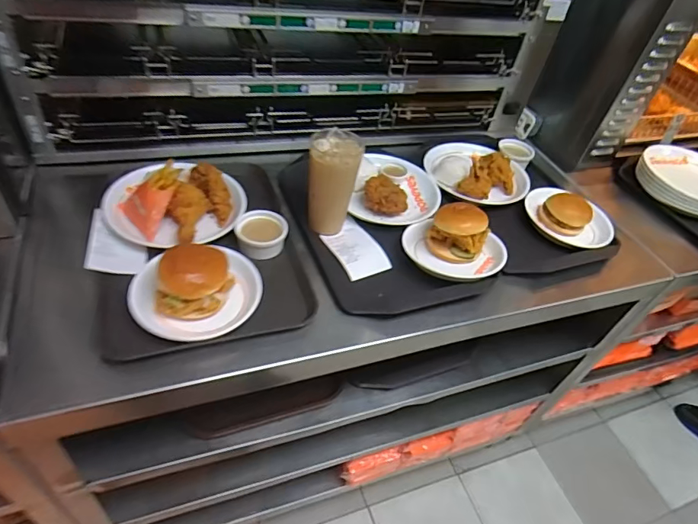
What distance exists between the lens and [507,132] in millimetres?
1123

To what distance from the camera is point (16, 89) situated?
0.734 metres

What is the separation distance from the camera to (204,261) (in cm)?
61.6

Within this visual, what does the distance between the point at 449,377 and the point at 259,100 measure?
65.3 cm

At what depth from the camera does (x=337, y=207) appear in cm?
76.3

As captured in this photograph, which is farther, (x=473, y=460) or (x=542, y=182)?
(x=473, y=460)

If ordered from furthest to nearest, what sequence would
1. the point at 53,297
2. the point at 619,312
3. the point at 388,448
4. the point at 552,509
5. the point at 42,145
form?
the point at 552,509
the point at 388,448
the point at 619,312
the point at 42,145
the point at 53,297

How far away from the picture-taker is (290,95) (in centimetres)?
86.7

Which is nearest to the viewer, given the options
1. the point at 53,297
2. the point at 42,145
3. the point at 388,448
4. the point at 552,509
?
the point at 53,297

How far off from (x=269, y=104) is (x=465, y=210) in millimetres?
423

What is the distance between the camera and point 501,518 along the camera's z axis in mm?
1310

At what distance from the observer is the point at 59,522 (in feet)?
2.367

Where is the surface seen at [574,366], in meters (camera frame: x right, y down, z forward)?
(0.525, 0.244, 1.067)

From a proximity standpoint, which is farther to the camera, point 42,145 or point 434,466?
point 434,466

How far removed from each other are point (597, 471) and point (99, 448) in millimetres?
1407

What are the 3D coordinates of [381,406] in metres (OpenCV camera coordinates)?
(0.063, 0.280, 0.883)

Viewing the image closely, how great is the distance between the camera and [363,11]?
81.9 centimetres

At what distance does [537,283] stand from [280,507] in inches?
34.17

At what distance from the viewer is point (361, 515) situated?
49.78 inches

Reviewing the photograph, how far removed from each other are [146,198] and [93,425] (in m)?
0.330

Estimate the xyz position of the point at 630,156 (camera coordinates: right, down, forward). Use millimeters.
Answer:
(670, -251, 1092)

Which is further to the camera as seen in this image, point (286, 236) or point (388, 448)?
point (388, 448)

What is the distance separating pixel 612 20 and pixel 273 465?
4.029 ft
